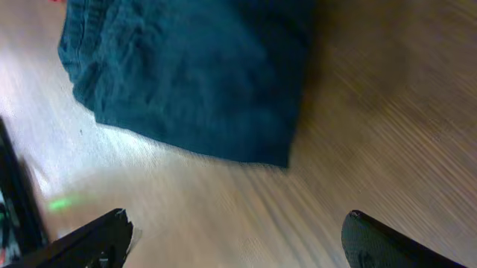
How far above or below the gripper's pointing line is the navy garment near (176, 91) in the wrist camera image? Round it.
Up by 1 inch
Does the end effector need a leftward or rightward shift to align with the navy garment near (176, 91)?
Left
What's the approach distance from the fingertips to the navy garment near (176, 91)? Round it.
3 inches
